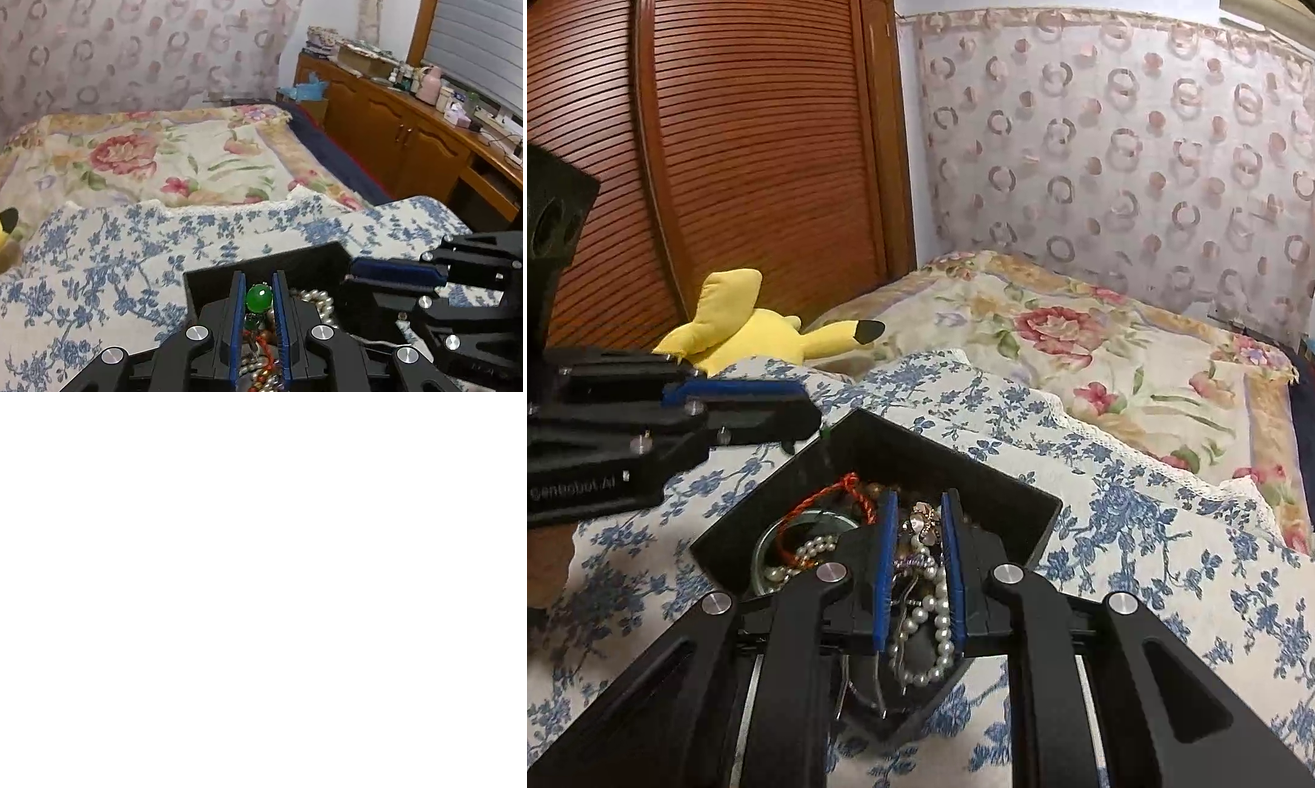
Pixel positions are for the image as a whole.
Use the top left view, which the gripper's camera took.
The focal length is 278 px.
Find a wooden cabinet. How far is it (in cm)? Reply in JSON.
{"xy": [407, 139], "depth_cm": 129.8}
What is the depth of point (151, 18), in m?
1.36
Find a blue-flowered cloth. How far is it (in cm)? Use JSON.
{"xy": [88, 291], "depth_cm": 20.5}
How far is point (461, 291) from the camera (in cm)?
26.3
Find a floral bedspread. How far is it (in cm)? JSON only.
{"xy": [169, 161], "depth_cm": 88.3}
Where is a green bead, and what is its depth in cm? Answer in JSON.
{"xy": [260, 298], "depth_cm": 12.1}
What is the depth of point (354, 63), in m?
1.52
